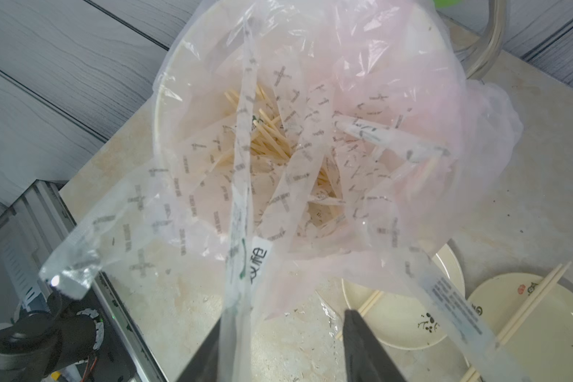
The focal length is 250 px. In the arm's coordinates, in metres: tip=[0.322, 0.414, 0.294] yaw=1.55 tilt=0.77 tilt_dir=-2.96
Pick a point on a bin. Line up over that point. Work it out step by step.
Bin: at (160, 103)
Where the gripper would land: (329, 273)
Gap right in the picture ≈ -0.094 m
Gap up in the picture ≈ 0.110 m
Picture right, in the arm's axes = (cos(yaw), sin(yaw)) = (cos(1.55), sin(1.55)) = (0.021, 1.000)
Picture up, in the arm's axes = (-sin(yaw), cos(yaw)) = (-1.000, 0.021)
Move = gap right × picture right + gap up × picture up = -0.094 × (0.021, 1.000) + 0.110 × (-1.000, 0.021) = (-0.112, -0.092) m
New position = tip + move = (0.322, 0.414) + (-0.112, -0.092) = (0.210, 0.322) m
Distance to move = √((-0.112)² + (-0.092)²) = 0.145 m
Lined up before the move (within 0.02 m)? 0.145 ≥ 0.02, so no
